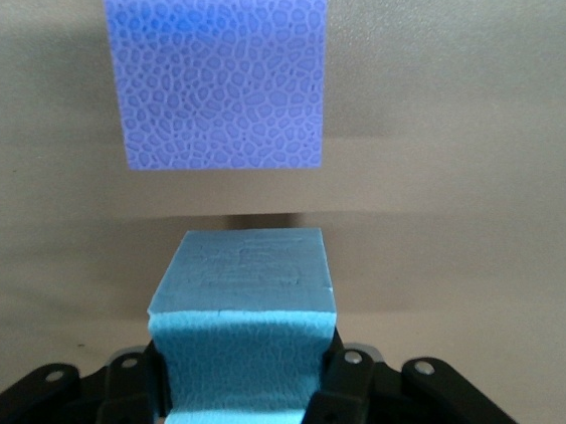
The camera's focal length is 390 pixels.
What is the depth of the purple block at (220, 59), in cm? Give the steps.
Physical size ≈ 5.8 cm
Endpoints: (112, 59), (324, 59)
Size in pixels = 324 − 112 = 212 px
Depth = focal length × physical size ÷ size in pixels = 390 × 5.8 ÷ 212 = 10.7 cm
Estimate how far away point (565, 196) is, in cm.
19.9
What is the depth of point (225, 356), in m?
0.123
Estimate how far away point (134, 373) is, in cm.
11.0
